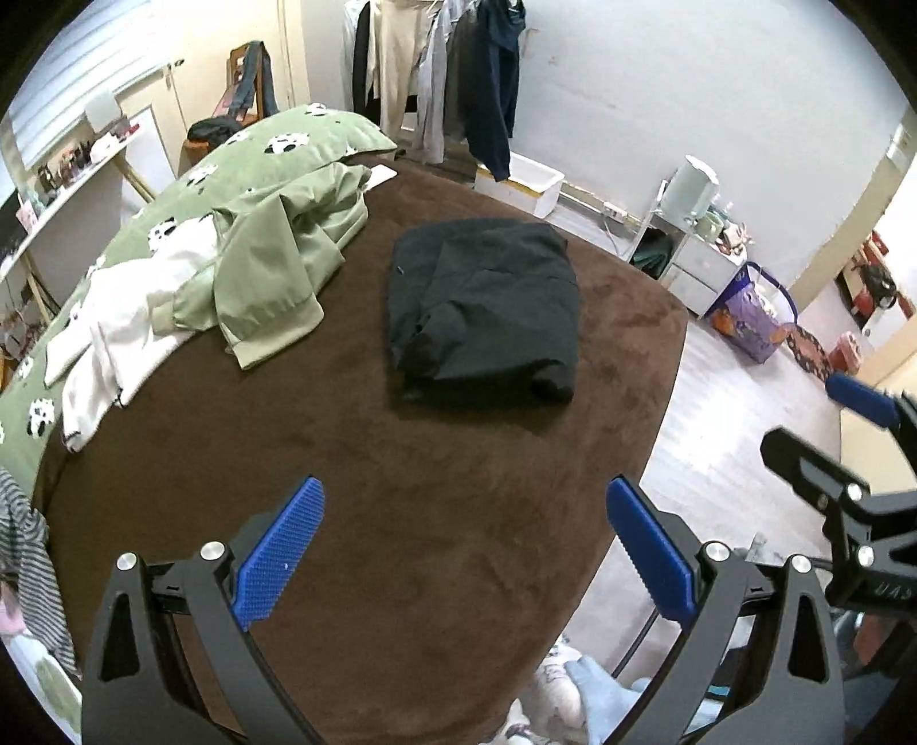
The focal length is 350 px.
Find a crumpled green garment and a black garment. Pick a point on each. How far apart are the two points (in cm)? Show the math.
Crumpled green garment: pixel (281, 263), depth ≈ 51.1 cm
Black garment: pixel (484, 310), depth ≈ 52.0 cm
Offset across the image ≈ 34.7 cm
Depth offset = 52.0 − 51.1 = 0.9 cm
Straight-line distance = √(offset across the image² + depth offset²) = √(34.7² + 0.9²) = 34.7 cm
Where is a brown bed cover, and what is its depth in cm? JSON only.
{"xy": [356, 515], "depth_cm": 45.3}
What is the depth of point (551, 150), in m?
1.37
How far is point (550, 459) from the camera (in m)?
0.51
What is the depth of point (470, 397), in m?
0.52
